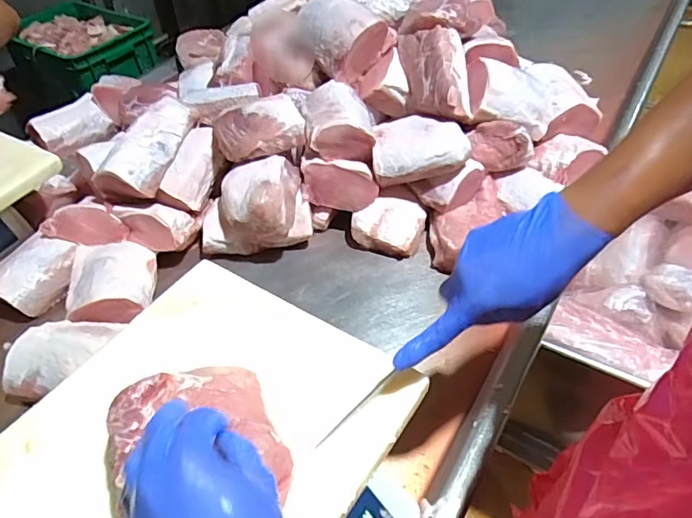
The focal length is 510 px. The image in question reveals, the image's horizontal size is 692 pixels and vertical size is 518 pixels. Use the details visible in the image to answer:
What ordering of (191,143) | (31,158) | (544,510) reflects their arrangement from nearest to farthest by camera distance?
1. (544,510)
2. (31,158)
3. (191,143)

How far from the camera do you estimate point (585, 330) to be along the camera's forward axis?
91.4cm

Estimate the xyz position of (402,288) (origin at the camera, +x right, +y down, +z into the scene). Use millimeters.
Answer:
(89, 46, 795)

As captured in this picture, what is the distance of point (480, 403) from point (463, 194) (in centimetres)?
35.1

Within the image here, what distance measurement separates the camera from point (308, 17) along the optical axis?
88.9cm

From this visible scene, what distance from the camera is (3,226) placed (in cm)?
85.5

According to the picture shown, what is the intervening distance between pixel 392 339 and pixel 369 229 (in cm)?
19.0

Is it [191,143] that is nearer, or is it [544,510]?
[544,510]

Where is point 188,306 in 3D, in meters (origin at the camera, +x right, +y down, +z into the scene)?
(-0.176, 0.054, 0.568)

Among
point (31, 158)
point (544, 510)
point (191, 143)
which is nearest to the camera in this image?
point (544, 510)

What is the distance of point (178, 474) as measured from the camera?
289 mm

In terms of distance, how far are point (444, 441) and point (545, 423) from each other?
0.675m

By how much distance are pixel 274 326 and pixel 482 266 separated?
237mm

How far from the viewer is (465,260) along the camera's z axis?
0.431 m

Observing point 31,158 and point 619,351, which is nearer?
point 31,158

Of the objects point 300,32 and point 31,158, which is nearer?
point 31,158

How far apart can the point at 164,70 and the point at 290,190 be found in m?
0.753

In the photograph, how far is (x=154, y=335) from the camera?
21.75 inches

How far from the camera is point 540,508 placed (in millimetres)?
372

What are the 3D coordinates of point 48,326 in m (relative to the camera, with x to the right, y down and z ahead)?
(-0.425, 0.096, 0.724)

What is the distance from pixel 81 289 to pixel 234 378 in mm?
414

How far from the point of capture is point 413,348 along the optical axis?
16.98 inches

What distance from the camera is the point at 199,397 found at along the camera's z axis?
41.5 centimetres
